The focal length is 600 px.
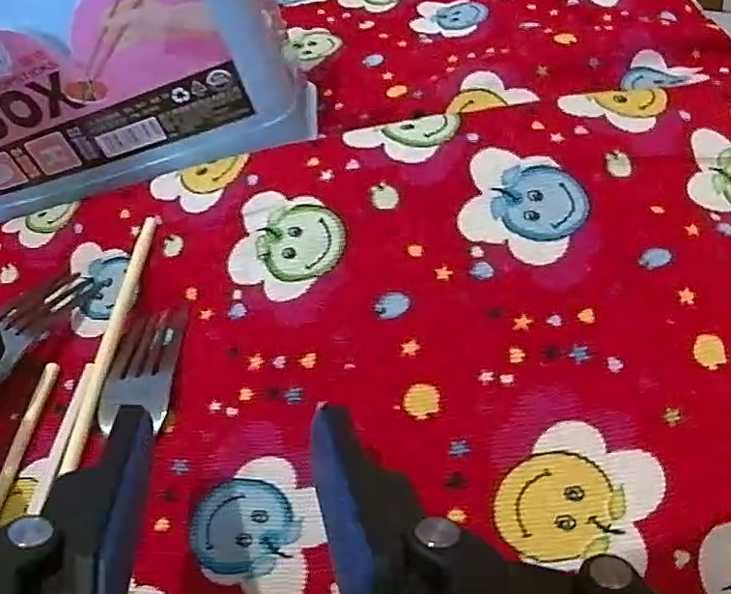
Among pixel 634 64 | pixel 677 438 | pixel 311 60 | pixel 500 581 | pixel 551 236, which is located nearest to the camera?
pixel 500 581

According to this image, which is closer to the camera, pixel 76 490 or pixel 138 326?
pixel 76 490

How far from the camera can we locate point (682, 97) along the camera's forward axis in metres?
0.17

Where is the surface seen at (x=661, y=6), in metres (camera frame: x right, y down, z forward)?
(0.147, -0.129, 0.229)

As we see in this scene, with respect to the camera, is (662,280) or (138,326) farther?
(138,326)

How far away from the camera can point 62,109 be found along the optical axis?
7.33 inches

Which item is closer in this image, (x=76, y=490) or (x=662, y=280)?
(x=76, y=490)

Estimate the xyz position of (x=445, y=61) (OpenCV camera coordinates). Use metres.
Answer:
(0.038, -0.100, 0.241)

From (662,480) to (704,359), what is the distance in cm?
3.2

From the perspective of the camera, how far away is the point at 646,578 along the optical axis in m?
0.10

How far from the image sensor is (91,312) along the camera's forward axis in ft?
0.62

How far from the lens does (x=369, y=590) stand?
75mm

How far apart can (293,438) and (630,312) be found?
9.2 cm

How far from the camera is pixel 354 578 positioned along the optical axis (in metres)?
0.08

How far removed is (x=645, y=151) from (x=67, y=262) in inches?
8.16

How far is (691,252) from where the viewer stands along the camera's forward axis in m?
0.15

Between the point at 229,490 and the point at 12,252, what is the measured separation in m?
0.14

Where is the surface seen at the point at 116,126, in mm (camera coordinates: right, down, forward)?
(-90, -63, 197)

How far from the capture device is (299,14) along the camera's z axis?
0.973 ft

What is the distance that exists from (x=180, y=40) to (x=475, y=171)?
0.343 feet

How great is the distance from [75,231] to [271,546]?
147mm

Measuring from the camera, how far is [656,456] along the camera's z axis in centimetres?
11.9

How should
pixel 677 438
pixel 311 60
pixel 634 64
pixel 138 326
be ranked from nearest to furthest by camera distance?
pixel 677 438
pixel 138 326
pixel 634 64
pixel 311 60
